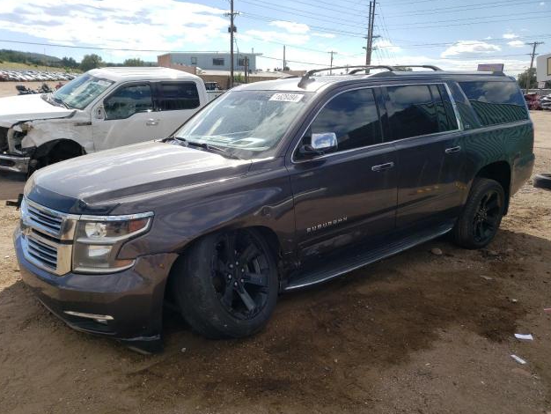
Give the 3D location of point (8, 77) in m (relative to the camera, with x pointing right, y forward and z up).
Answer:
(-33.30, 57.10, 16.19)

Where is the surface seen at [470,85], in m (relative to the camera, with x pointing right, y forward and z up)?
(2.14, 5.02, 1.33)

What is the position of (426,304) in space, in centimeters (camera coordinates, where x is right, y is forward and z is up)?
(132, 400, -85)

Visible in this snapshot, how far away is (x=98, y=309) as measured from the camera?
2733 mm

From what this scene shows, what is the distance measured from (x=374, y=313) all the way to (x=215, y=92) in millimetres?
8675

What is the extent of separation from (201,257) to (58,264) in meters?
0.86

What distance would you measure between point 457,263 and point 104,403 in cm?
378

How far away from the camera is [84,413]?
2.60m

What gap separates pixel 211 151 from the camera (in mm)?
3608

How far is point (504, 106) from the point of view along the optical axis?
5393mm

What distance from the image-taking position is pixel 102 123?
25.9 feet

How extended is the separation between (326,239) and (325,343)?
31.8 inches

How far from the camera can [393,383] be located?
2909mm

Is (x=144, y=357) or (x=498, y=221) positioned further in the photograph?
(x=498, y=221)

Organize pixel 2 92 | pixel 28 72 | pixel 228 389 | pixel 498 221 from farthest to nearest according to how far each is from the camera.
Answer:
pixel 28 72 → pixel 2 92 → pixel 498 221 → pixel 228 389

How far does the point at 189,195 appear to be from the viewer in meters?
2.92

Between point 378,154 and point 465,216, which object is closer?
point 378,154

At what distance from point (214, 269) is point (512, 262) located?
356 centimetres

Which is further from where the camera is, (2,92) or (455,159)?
(2,92)

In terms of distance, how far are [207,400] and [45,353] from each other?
126 centimetres

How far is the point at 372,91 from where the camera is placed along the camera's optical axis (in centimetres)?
405

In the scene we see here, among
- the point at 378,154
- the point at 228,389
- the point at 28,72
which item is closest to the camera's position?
the point at 228,389

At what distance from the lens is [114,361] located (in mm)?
3082
